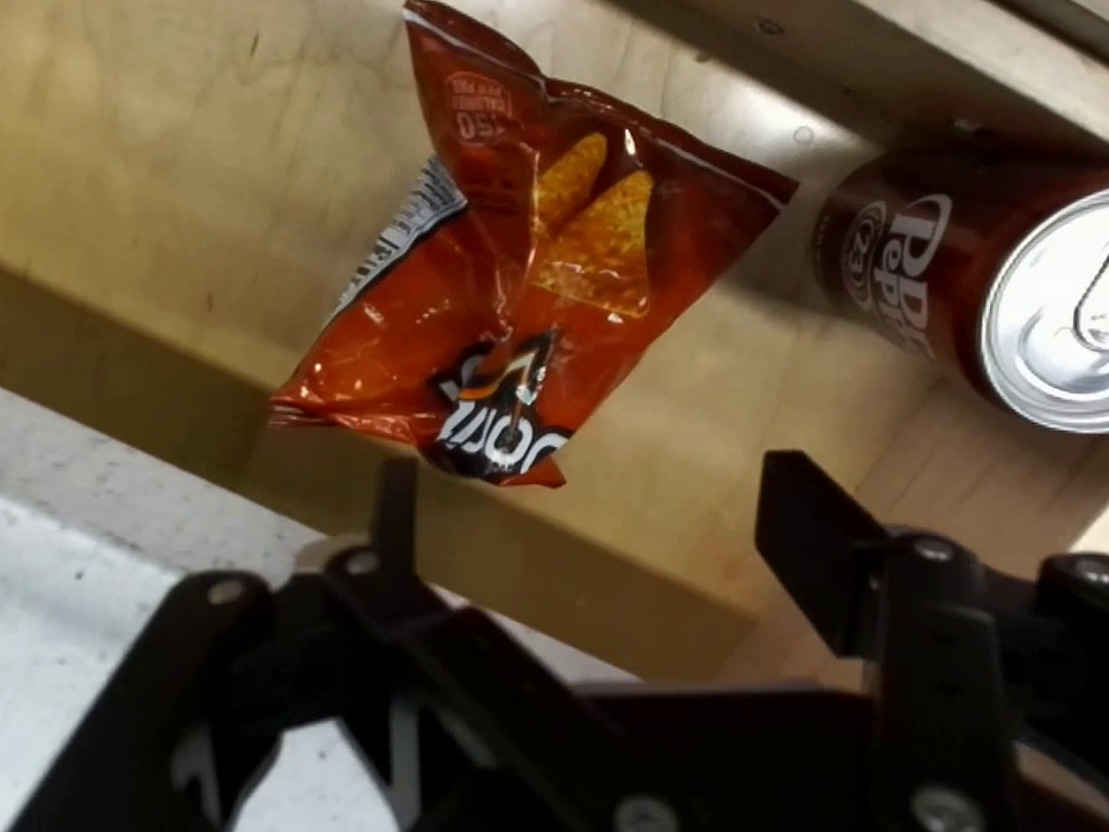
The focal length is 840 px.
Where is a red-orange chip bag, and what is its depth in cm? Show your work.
Location: (521, 277)
Edges: (471, 478), (601, 93)
Size in pixels = sqrt((601 - 471)^2 + (478 - 93)^2) = 406 px
True size ≈ 11.4 cm
Depth = focal length * true size / size in pixels = 840 * 11.4 / 406 = 23.6 cm
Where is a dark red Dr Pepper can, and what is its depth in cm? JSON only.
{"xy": [914, 254], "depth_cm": 20.8}
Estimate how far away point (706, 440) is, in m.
0.30
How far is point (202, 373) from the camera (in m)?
0.31
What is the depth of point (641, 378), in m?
0.30
